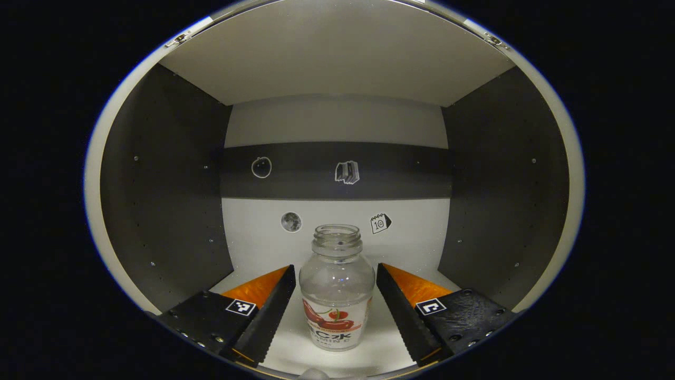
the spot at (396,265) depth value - 311 mm
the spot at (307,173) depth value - 288 mm
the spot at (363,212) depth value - 298 mm
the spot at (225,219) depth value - 287 mm
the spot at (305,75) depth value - 205 mm
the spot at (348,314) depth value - 102 mm
